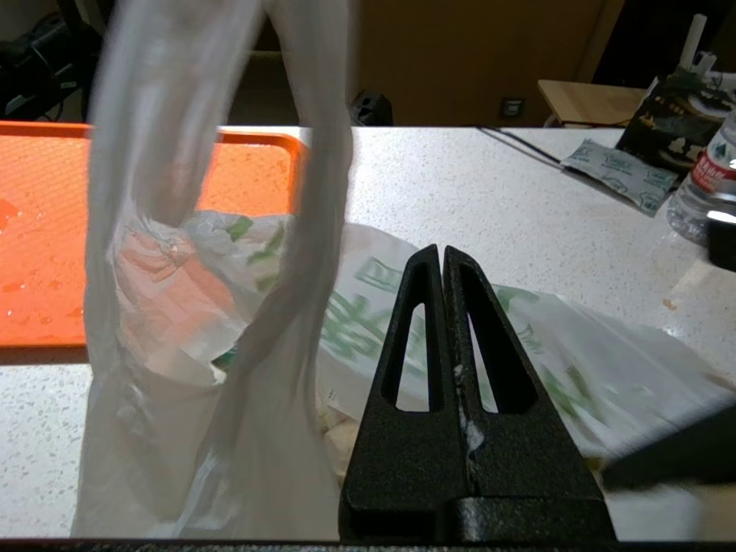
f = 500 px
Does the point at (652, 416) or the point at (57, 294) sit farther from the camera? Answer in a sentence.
The point at (57, 294) is further.
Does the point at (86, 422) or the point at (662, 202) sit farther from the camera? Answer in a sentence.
The point at (662, 202) is further.
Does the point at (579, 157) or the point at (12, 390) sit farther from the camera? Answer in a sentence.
The point at (579, 157) is further.
